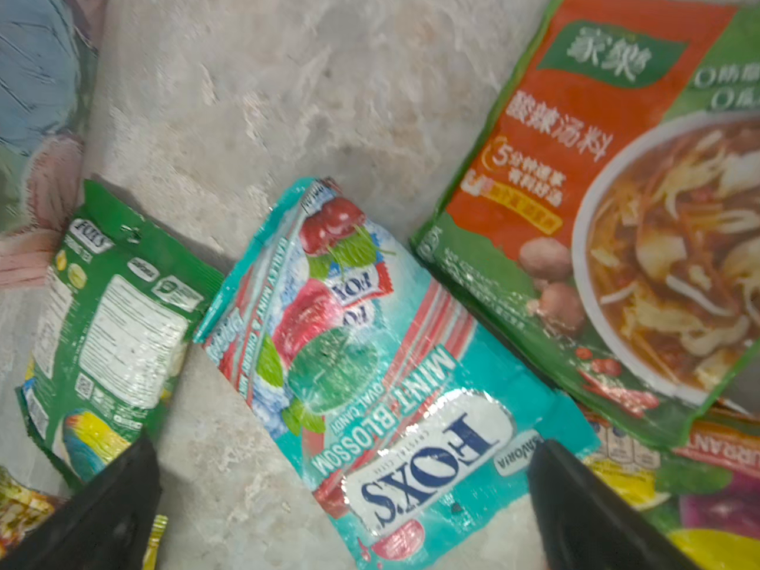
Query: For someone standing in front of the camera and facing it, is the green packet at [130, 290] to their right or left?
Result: right
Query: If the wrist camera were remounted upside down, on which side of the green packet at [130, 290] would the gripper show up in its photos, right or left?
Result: left
